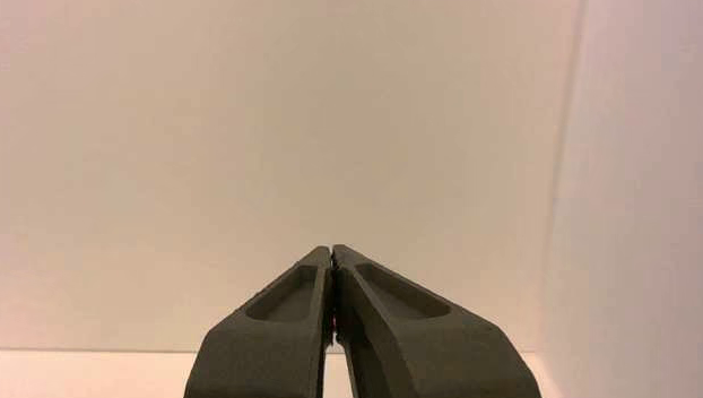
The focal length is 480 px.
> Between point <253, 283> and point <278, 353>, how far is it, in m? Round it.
0.57
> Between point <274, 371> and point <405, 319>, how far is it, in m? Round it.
0.03
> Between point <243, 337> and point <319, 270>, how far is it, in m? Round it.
0.04
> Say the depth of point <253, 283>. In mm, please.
628
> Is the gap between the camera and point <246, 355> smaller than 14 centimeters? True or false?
True
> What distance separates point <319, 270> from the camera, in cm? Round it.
12
